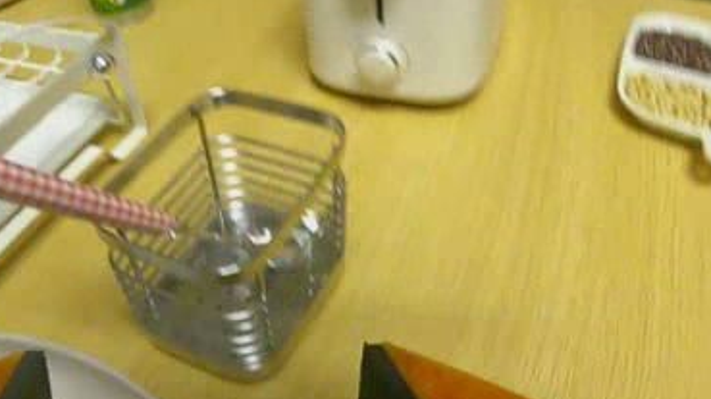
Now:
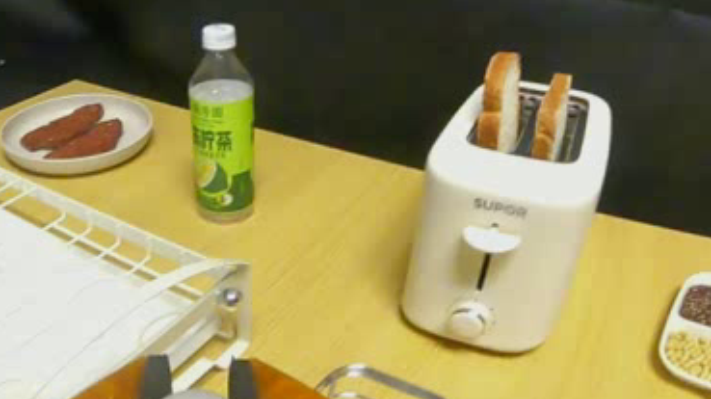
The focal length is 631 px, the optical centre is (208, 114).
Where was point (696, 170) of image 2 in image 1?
out of view
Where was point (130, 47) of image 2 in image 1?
out of view
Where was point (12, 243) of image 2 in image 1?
out of view
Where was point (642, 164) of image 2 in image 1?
out of view
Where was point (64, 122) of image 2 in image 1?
out of view
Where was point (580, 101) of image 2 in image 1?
out of view
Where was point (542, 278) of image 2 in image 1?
out of view
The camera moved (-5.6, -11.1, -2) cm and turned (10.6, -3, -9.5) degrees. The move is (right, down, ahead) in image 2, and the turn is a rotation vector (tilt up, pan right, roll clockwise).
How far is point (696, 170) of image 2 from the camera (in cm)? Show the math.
Same point in image 1: out of view, so can't triangulate
Depth by eye: about 57.4 cm
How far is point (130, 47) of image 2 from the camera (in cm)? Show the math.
Same point in image 1: out of view, so can't triangulate
Depth by eye: about 92.7 cm
